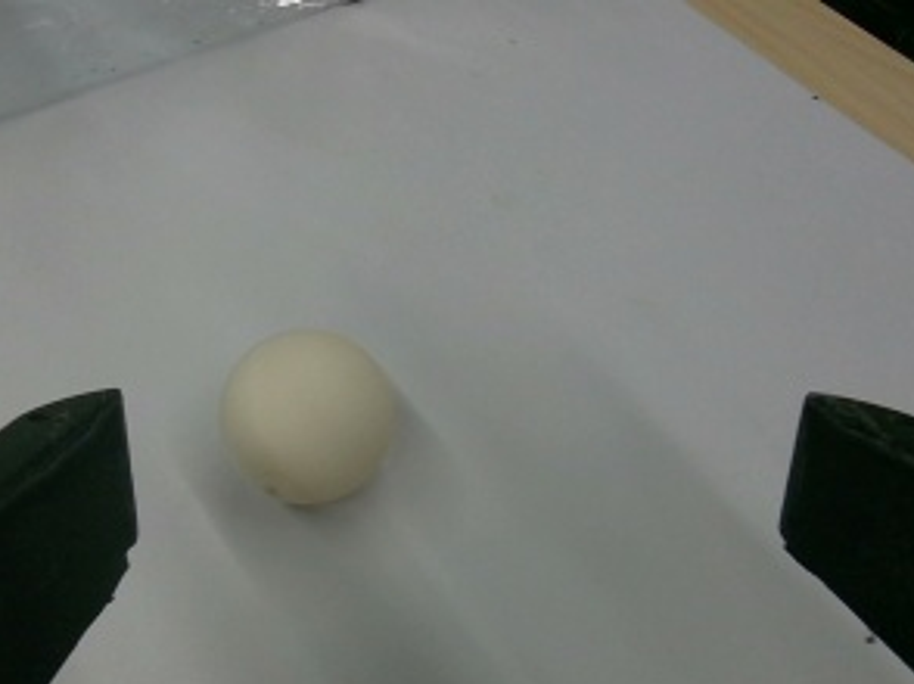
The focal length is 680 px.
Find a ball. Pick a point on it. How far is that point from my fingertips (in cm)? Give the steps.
Where the fingertips would meet: at (452, 424), depth ~ 11.2 cm
Ball: at (306, 415), depth ~ 13.9 cm
Ahead = object depth - fingertip depth = 13.9 - 11.2 = 2.7 cm
Right of the fingertips ~ -2.8 cm
Down from the fingertips ~ 0.0 cm
Distance = sqrt(ahead**2 + right**2 + down**2) = sqrt(2.7**2 + (-2.8)**2 + 0.0**2) = 3.9 cm
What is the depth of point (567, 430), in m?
0.181
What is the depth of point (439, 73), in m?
0.251
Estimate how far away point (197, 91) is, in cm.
23.6
